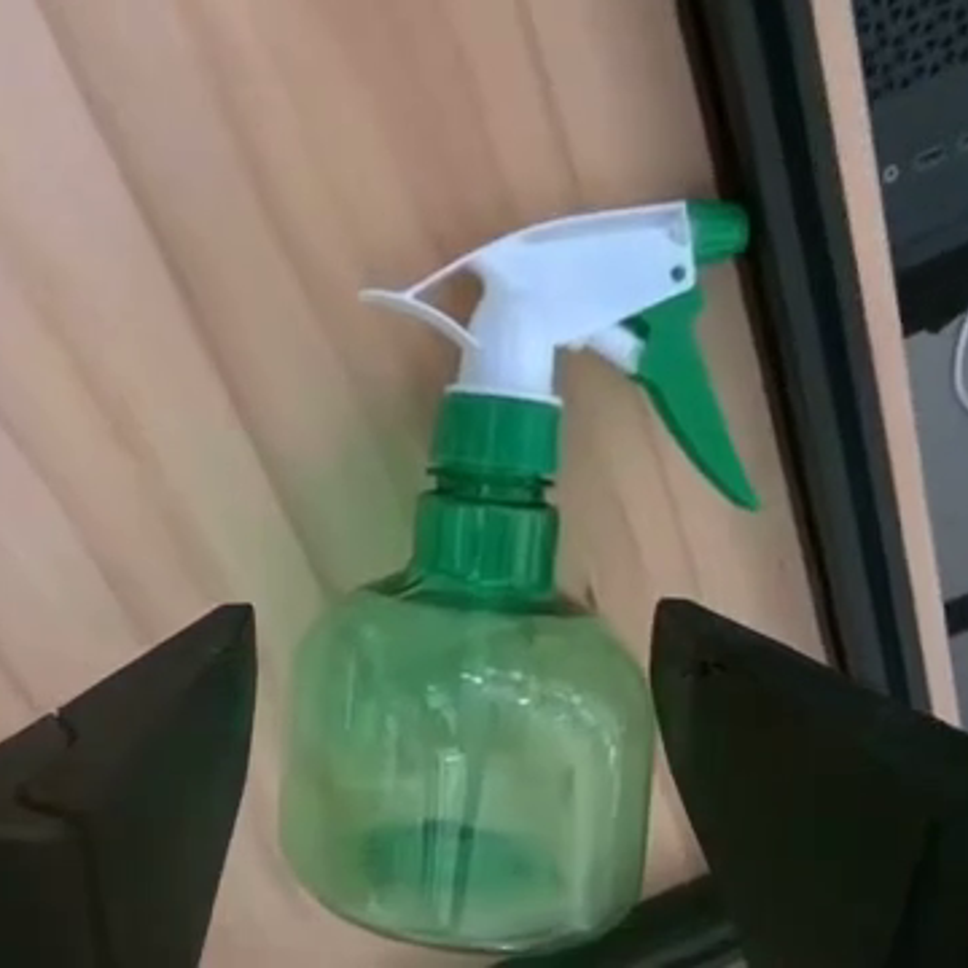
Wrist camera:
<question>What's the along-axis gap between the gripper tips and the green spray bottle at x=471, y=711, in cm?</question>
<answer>The green spray bottle at x=471, y=711 is 5.9 cm ahead.</answer>
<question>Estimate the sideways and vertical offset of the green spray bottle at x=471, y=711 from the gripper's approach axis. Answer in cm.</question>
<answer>You'd move 0.9 cm right and 5.2 cm down.</answer>
